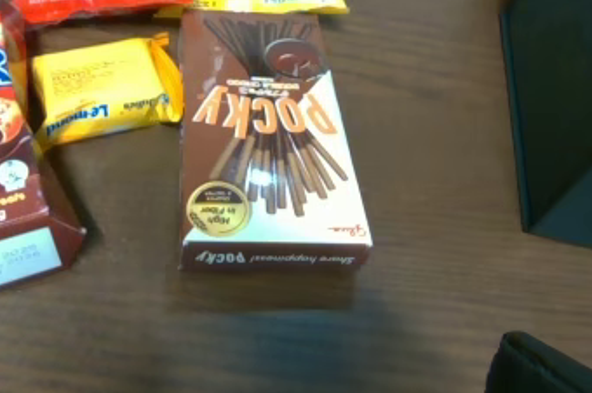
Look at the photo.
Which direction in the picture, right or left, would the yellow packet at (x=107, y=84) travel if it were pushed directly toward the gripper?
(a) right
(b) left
(a)

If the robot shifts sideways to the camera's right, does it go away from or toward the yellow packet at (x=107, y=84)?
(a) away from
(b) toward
(a)

